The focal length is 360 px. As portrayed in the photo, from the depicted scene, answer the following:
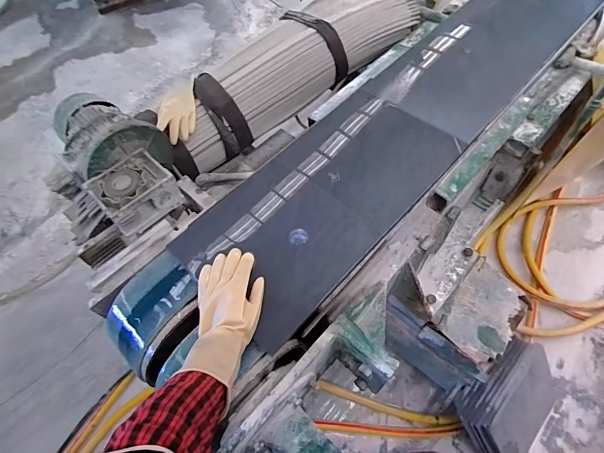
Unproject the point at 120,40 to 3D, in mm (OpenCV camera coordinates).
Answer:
(-1106, -1138, 2206)

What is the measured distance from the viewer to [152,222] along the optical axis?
2.502ft

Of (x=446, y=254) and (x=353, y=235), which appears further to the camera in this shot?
(x=446, y=254)

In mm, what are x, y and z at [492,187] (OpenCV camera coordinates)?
(573, -119, 1087)

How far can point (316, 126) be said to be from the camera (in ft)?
2.837

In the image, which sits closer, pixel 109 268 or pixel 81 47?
pixel 109 268

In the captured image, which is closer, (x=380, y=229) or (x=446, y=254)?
(x=380, y=229)

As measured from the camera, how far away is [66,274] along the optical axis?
1.389 meters

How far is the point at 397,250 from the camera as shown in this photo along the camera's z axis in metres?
0.853

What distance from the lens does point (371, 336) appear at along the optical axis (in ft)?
2.479

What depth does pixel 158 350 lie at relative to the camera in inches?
25.08

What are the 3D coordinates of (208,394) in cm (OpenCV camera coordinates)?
(-11.0, 19.9, 42.8)

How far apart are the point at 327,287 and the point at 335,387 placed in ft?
2.441

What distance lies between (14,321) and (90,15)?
6.231ft

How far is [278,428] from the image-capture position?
0.623 meters

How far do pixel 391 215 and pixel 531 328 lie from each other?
0.961m

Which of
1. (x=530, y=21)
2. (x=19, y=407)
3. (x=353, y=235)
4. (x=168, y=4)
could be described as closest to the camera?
(x=353, y=235)

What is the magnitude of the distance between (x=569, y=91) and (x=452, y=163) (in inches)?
18.77

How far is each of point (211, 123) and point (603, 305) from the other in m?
1.523

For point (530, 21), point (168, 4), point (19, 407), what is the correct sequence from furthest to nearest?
point (168, 4) > point (19, 407) > point (530, 21)

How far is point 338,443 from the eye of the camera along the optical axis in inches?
45.98

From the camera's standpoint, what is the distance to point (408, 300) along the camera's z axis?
0.988 metres

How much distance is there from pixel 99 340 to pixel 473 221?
1319 mm
